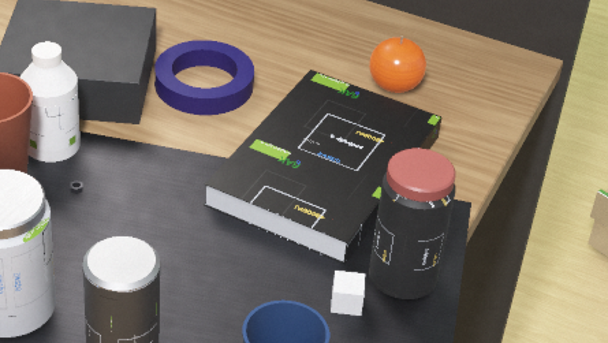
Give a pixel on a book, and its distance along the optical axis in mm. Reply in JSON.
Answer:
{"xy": [320, 164], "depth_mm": 1351}

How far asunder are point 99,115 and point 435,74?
40.7cm

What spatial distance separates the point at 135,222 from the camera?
130.5 cm

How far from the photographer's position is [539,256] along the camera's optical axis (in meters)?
2.71

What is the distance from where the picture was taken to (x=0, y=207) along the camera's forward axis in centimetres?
110.3

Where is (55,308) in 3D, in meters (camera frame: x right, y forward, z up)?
(-0.235, 1.205, -0.129)

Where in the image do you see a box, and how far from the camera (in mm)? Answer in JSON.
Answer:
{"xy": [90, 49], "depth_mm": 1430}

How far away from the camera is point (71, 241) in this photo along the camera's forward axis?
4.186 ft

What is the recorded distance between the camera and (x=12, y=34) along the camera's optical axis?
1441 millimetres

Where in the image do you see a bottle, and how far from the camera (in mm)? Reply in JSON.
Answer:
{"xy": [52, 105], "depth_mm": 1318}

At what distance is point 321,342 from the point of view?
1088mm

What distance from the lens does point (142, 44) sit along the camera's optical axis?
144.6 cm

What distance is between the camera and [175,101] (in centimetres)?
144.7

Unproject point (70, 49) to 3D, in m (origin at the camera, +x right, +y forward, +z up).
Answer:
(-0.262, 1.427, 0.136)
